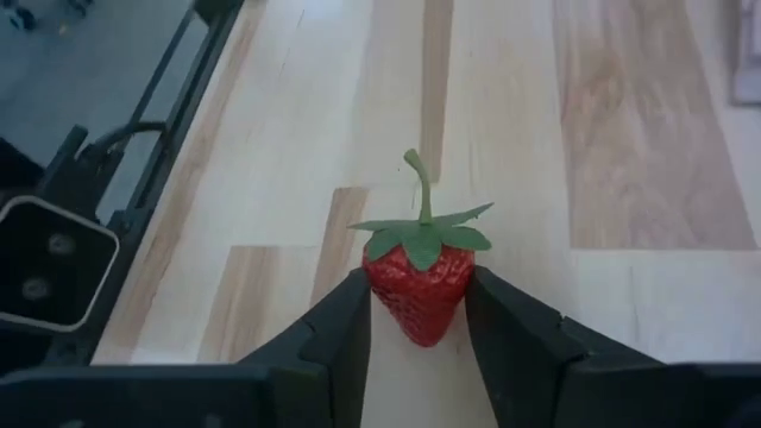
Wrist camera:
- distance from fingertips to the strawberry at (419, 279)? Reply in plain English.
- The distance separating the strawberry at (419, 279) from the fingertips is 0.5 inches.
